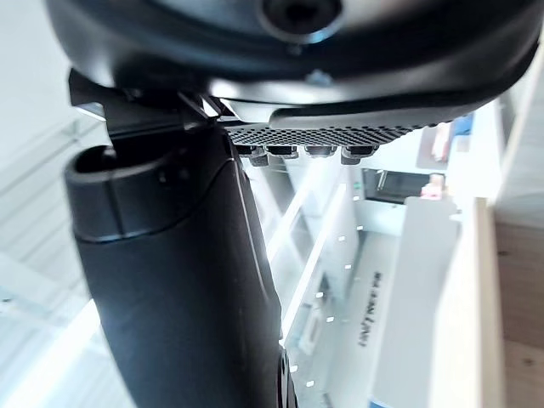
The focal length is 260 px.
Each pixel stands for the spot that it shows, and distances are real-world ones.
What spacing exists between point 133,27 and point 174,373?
0.219 ft

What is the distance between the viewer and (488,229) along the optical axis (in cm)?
28.6

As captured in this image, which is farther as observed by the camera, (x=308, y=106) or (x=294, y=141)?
(x=294, y=141)

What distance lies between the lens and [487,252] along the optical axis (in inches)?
10.61

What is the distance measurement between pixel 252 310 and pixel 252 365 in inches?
0.53

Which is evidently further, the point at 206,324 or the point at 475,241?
the point at 475,241

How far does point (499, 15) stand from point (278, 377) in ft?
0.330

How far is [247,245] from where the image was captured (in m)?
0.067

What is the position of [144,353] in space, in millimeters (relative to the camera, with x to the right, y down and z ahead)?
(-28, 30, 54)

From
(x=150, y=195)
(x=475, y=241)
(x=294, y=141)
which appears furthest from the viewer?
(x=475, y=241)

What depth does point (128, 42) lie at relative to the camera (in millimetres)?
43

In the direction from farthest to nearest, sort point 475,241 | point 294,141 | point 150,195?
point 475,241 → point 294,141 → point 150,195

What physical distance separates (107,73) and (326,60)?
4.1 centimetres

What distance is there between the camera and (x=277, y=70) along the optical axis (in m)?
0.047

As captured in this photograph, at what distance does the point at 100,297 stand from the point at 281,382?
64 mm

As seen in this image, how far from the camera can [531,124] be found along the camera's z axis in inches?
8.75

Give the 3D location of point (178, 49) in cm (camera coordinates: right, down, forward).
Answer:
(-1.7, -2.7, 4.4)

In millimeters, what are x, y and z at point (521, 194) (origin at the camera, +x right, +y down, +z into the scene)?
(258, -15, 268)

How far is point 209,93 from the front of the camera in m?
0.052

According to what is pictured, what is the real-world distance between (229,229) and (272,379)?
0.162 feet

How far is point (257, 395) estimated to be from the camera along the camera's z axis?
6.7 cm

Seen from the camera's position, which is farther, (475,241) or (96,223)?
(475,241)

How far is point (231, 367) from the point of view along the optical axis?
0.195 feet
